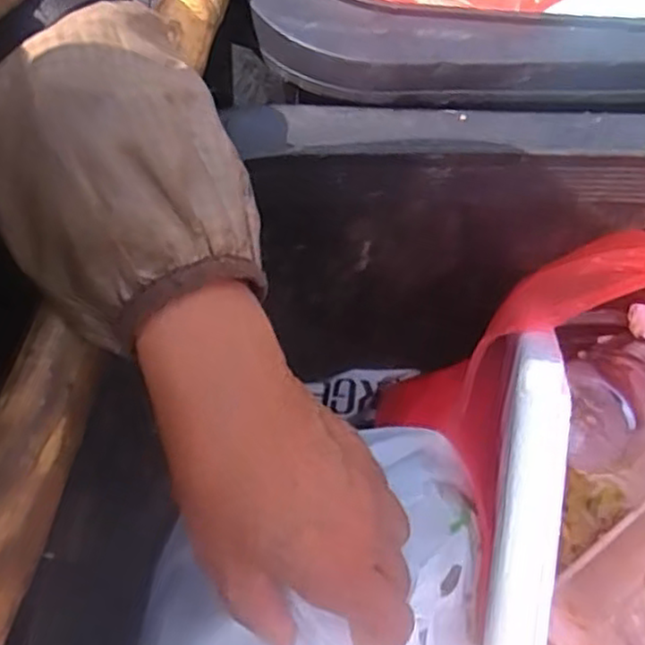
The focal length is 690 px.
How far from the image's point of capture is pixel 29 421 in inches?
10.17

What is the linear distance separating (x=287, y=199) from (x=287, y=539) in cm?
20.7

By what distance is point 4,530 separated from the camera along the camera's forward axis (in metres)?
0.249

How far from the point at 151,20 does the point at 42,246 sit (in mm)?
108

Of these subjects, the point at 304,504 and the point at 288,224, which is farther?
the point at 288,224

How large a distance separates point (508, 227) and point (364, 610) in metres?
0.256

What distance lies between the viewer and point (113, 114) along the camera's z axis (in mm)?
244

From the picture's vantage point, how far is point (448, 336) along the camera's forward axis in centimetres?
57.2

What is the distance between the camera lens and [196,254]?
0.255m

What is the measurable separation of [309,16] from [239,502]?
0.879ft

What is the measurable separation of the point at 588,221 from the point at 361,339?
20.9cm

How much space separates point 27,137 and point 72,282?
0.056 meters

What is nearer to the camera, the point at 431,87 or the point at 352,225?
the point at 431,87

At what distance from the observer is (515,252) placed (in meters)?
0.463

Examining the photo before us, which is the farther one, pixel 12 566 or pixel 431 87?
pixel 431 87

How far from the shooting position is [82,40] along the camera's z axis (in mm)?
253

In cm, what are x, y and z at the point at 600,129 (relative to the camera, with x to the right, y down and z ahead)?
(15.8, -11.1, 37.5)

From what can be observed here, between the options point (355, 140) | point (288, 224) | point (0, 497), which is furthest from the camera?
point (288, 224)

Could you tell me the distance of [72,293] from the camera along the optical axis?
0.848ft

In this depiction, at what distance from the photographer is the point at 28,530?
0.836ft

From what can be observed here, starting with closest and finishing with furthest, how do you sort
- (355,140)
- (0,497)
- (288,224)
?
(0,497), (355,140), (288,224)

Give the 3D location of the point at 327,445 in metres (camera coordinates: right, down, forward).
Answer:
(0.002, 0.044, 0.273)

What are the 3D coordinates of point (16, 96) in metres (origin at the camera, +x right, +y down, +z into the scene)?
(-0.114, -0.085, 0.246)
